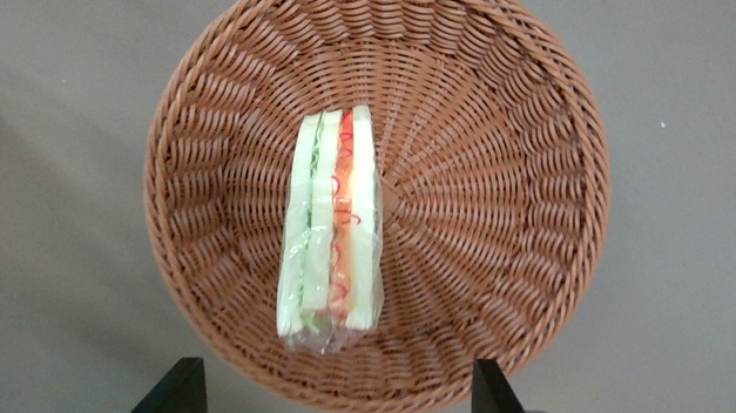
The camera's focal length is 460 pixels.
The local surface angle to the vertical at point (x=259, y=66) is 28 deg.
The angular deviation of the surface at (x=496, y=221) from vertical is 86 deg.
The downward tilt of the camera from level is 81 deg.
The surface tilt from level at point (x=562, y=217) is 63 deg.
